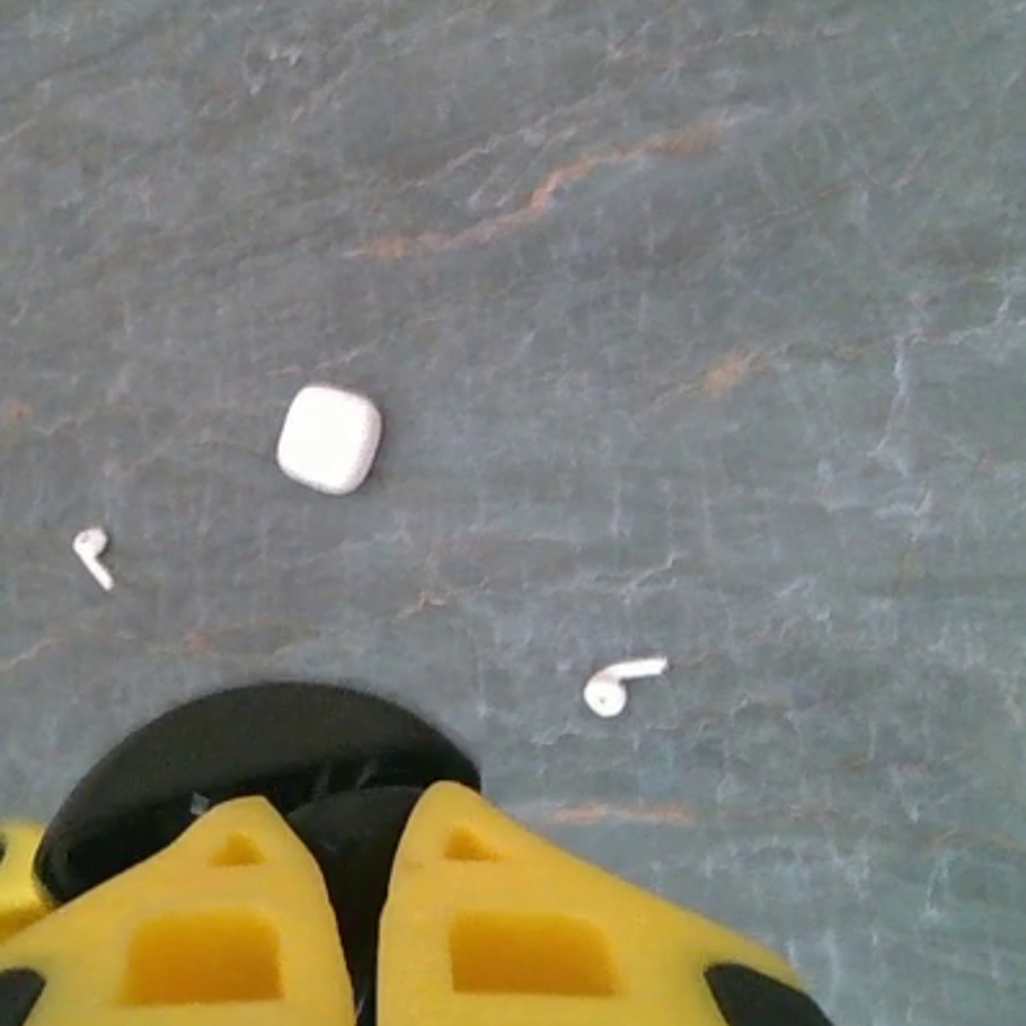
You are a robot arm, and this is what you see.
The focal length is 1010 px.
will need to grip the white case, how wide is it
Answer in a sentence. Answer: The span of the white case from edge to edge is 4.5 cm.
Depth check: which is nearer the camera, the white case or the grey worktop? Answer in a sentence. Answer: Between the white case and the grey worktop, the one that comes first in depth is the grey worktop.
